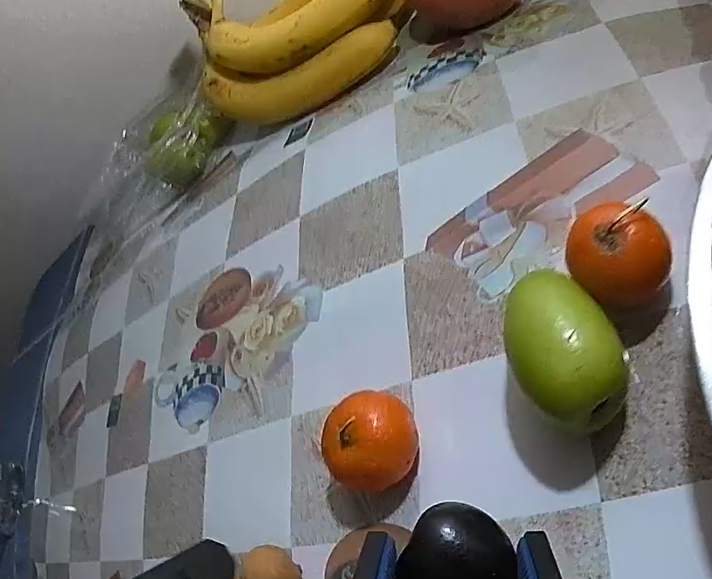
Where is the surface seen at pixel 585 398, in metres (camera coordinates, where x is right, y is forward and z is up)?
(0.063, 0.130, -0.029)

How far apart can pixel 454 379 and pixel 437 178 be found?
0.107 m

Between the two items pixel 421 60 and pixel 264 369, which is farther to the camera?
pixel 421 60

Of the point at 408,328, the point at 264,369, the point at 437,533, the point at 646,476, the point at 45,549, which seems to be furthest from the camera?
the point at 45,549

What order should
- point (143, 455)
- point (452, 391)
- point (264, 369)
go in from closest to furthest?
point (452, 391)
point (264, 369)
point (143, 455)

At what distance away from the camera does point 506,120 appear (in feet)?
0.795

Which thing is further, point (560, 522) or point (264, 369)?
point (264, 369)

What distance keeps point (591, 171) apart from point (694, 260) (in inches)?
3.32

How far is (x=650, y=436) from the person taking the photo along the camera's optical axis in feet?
0.449

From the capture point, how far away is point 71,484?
0.367m

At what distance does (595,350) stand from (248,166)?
1.009 feet

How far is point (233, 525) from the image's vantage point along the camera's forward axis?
0.227 meters

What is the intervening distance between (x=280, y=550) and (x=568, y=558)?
4.53 inches

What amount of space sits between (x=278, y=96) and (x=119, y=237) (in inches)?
10.28

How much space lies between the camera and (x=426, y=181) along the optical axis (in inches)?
9.98

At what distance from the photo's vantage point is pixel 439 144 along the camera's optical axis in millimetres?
262

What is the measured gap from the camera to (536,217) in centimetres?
20.4

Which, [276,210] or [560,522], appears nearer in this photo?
[560,522]

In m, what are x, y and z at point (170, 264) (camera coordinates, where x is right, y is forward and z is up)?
(-0.145, 0.389, 0.025)

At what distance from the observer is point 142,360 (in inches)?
14.08

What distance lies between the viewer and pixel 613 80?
216 millimetres

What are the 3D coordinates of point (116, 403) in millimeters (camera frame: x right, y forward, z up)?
(-186, 359, -76)

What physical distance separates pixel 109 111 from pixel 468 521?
0.593 meters
